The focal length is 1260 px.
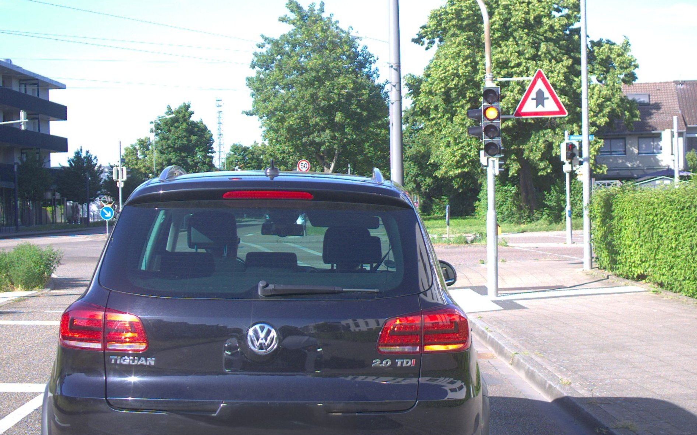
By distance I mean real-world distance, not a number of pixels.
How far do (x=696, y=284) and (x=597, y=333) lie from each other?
4.40 metres

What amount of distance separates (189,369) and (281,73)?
64019 millimetres

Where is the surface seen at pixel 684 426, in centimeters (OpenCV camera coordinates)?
(214, 132, 804)

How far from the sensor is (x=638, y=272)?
21083mm

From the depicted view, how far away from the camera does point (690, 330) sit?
44.7ft

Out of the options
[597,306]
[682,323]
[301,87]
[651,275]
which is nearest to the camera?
[682,323]

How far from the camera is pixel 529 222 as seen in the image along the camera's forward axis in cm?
5234

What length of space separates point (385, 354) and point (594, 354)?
24.7ft

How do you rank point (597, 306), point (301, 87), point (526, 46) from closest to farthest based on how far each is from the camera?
point (597, 306), point (526, 46), point (301, 87)

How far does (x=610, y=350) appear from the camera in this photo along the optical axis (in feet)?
39.9

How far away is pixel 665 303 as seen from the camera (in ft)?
56.4

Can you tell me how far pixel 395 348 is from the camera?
186 inches

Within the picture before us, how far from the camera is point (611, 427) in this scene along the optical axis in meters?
8.20

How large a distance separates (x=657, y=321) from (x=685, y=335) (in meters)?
1.66

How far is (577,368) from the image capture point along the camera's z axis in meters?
11.1

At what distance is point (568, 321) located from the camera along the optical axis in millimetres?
15021

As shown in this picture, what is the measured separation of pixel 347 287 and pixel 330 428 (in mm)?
540

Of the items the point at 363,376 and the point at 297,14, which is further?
the point at 297,14

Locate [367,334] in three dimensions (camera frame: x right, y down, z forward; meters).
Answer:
(0.07, 0.43, 4.67)

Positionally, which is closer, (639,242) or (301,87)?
(639,242)

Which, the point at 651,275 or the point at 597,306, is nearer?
the point at 597,306

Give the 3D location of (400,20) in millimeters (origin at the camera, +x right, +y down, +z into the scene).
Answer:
(2151, -8037, 51621)

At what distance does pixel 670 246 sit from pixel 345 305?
14.8 m
